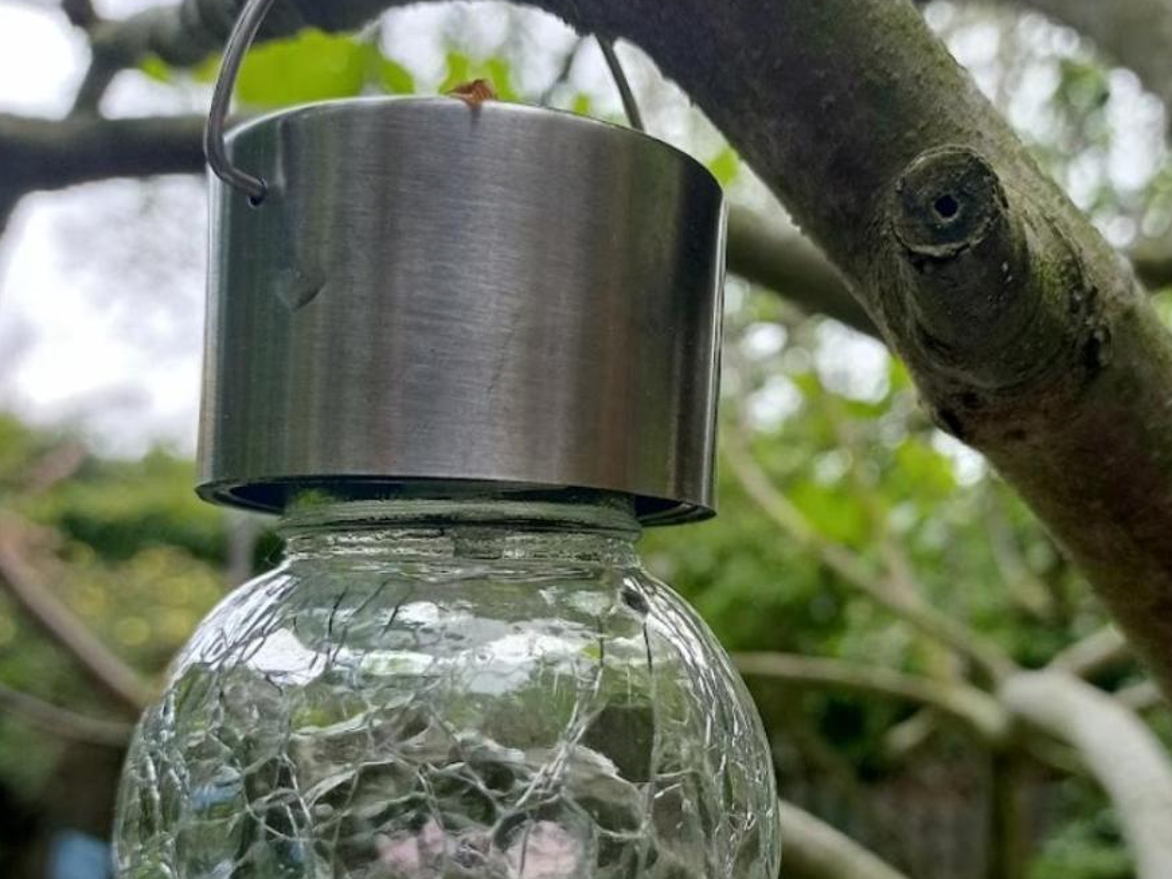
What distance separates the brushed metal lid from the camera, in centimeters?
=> The camera sees the brushed metal lid at a depth of 26.2cm.
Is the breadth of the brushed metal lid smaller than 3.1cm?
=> no
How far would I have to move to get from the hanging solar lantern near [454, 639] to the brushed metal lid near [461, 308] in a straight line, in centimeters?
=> Between the hanging solar lantern near [454, 639] and the brushed metal lid near [461, 308], the distance is 4.2cm.
